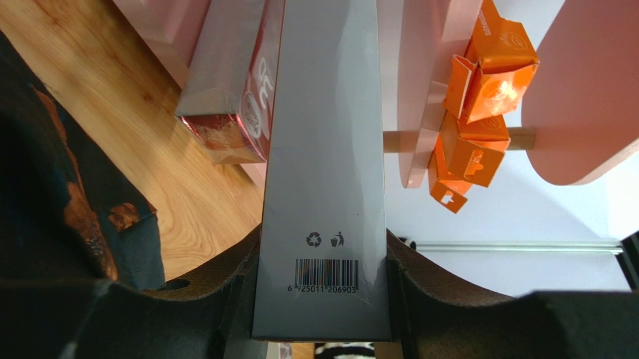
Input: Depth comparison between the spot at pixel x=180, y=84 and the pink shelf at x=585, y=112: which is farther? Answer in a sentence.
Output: Of the spot at pixel x=180, y=84 and the pink shelf at x=585, y=112, the more remote from the camera is the pink shelf at x=585, y=112.
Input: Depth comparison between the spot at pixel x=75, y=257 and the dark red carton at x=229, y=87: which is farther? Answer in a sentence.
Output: Of the spot at pixel x=75, y=257 and the dark red carton at x=229, y=87, the more remote from the camera is the dark red carton at x=229, y=87.
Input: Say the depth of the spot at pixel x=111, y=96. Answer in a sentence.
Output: From the viewpoint of this photo, the spot at pixel x=111, y=96 is 17.6 centimetres away.
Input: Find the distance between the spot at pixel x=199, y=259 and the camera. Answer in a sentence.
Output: The camera is separated from the spot at pixel x=199, y=259 by 26.8 centimetres.
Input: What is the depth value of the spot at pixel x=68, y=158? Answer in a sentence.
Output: From the lens, the spot at pixel x=68, y=158 is about 14.6 centimetres away.
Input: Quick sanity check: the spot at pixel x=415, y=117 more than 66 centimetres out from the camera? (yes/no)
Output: no
